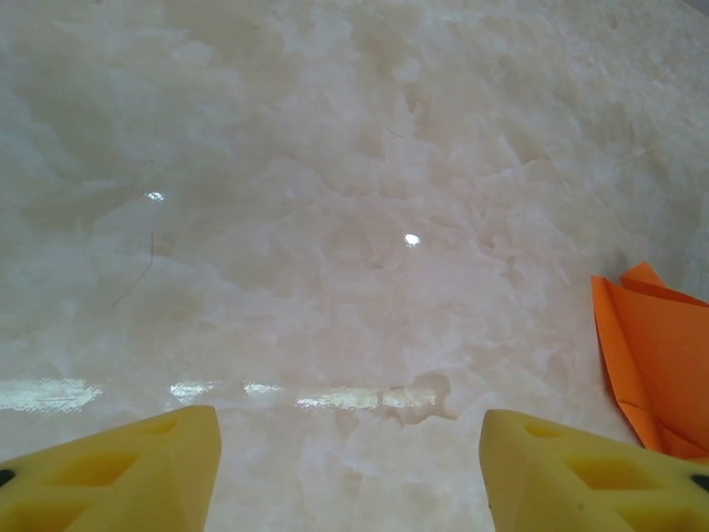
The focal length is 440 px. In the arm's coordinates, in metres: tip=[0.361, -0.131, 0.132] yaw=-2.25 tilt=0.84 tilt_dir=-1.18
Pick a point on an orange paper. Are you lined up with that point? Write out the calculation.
Orange paper: pixel (654, 327)
Going straight down, the gripper lands at: (225, 403)
Error right in the picture ≈ 0.273 m
Error up in the picture ≈ 0.047 m
Picture right, in the arm's axes = (cos(yaw), sin(yaw)) = (cos(-2.25), sin(-2.25)) = (-0.628, -0.778)
Picture up, in the arm's axes = (-sin(yaw), cos(yaw)) = (0.778, -0.628)
Move = error right * picture right + error up * picture up = 0.273 * (-0.628, -0.778) + 0.047 * (0.778, -0.628) = (-0.135, -0.242) m
New position = tip + move = (0.361, -0.131) + (-0.135, -0.242) = (0.226, -0.373) m
Distance to move = sqrt((-0.135)^2 + (-0.242)^2) = 0.277 m
Lined up (within 0.02 m)? 0.277 >= 0.02, so no
